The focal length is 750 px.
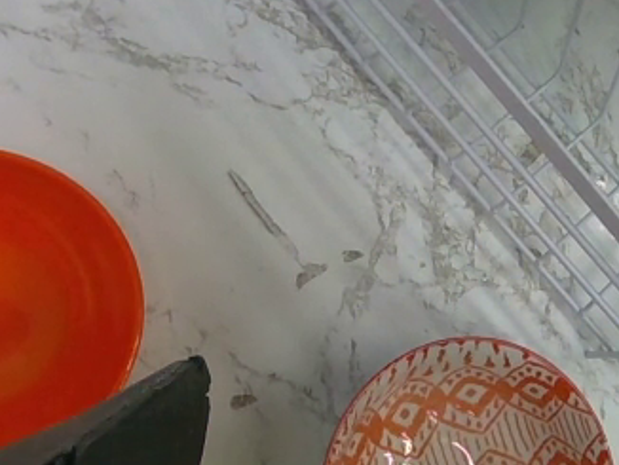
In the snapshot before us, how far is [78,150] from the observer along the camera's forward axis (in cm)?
33.4

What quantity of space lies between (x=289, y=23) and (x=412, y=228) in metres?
0.114

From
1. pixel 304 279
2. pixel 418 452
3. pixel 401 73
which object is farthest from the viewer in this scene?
pixel 401 73

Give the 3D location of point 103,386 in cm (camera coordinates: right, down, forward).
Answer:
(-6.9, 5.2, 26.2)

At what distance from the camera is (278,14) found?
0.365m

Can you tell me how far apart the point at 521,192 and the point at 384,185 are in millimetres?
70

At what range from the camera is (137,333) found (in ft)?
0.861

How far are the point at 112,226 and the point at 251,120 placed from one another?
10.0 centimetres

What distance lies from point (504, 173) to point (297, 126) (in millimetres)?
103

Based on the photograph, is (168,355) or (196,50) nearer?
(168,355)

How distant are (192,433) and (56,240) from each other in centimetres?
16.4

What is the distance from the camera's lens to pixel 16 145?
1.086 ft

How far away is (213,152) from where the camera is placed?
1.122 feet

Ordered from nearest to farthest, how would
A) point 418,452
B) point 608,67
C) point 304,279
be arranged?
point 418,452 < point 304,279 < point 608,67

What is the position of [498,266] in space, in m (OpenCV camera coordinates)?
(0.090, 0.016, 0.347)

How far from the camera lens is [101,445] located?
0.105 metres

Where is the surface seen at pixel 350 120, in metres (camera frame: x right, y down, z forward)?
(0.020, -0.052, 0.356)

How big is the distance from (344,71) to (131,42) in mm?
95

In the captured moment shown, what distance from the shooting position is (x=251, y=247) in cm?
33.3

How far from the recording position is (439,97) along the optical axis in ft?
1.202

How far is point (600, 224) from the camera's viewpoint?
0.361 m

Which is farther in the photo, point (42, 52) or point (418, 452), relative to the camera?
point (42, 52)

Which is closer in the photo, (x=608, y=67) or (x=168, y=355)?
(x=168, y=355)
